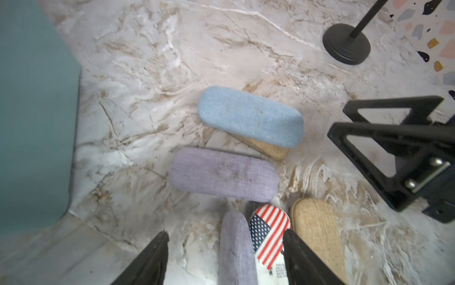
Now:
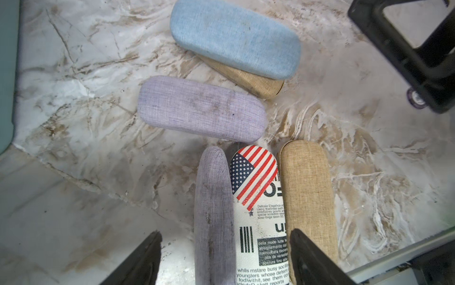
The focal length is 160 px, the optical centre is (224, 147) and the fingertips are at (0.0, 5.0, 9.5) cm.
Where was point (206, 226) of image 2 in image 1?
out of view
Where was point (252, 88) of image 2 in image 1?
[264, 152]
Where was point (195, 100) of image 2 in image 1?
[218, 169]
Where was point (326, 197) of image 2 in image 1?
[337, 253]
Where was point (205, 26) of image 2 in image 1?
[226, 111]
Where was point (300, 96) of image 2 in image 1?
[305, 153]
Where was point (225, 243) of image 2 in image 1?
out of view
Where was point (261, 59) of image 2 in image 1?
[272, 135]
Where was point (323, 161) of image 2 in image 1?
[330, 219]
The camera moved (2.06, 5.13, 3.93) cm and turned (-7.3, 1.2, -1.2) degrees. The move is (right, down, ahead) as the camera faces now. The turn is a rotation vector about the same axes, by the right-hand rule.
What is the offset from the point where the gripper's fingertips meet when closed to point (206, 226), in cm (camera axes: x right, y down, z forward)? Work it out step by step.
Same point in image 1: out of view, so can't triangulate
Depth ≈ 13.8 cm
Right of the camera ≈ -1.6 cm
Down from the camera ≈ 6.3 cm
From the fingertips = (right, down, depth) - fingertips = (-1.6, 6.3, 13.8) - (0.0, 5.0, 9.5) = (-1.6, 1.3, 4.3) cm
Between the fingers? no
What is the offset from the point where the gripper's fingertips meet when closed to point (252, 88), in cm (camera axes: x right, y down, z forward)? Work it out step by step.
Same point in image 1: (264, 152)
Lens distortion: small, but non-square pixels can throw off triangulation
Depth ≈ 21.8 cm
Right of the camera ≈ 3.7 cm
Down from the camera ≈ -7.5 cm
From the fingertips = (right, down, depth) - fingertips = (3.7, -7.5, 21.8) - (0.0, 5.0, 9.5) = (3.7, -12.5, 12.3) cm
Between the fingers? no
